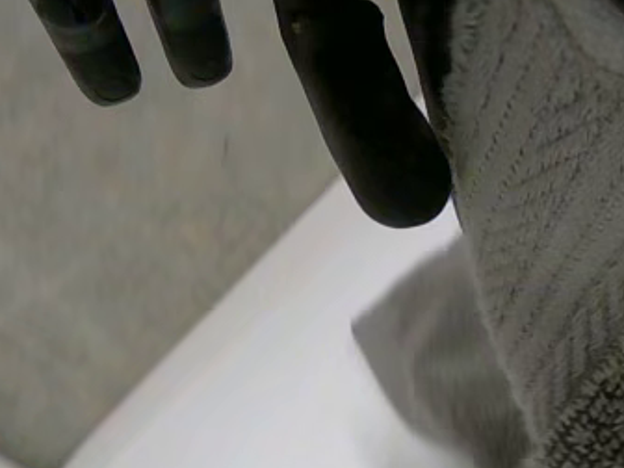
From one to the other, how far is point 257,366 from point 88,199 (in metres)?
0.276

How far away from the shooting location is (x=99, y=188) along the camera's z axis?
703mm

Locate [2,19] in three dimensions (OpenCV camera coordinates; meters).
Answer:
(-0.255, -0.178, 0.665)

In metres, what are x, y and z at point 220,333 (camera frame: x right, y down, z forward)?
(-0.079, 0.088, 0.656)

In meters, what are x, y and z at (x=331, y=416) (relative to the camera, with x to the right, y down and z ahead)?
(0.011, 0.099, 0.390)

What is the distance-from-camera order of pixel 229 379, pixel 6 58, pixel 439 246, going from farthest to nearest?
1. pixel 6 58
2. pixel 229 379
3. pixel 439 246

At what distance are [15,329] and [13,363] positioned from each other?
3.2 centimetres

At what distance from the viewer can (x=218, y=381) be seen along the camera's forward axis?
0.553 metres

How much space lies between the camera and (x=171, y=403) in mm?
589

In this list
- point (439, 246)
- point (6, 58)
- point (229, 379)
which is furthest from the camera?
point (6, 58)

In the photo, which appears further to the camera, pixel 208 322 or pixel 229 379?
pixel 208 322

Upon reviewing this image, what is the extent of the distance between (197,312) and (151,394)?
98 mm

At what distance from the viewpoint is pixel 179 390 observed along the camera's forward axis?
0.616m

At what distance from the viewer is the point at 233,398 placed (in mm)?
506

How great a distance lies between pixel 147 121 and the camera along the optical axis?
70.1cm

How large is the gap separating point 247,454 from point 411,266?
0.489 feet

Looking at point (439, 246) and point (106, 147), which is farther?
point (106, 147)

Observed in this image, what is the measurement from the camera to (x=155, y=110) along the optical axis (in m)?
0.701

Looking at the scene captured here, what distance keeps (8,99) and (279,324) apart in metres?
0.321

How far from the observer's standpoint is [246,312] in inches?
25.24

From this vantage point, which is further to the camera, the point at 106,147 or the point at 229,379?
the point at 106,147

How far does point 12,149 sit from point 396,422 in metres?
0.482

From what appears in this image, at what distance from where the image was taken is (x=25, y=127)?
26.85 inches
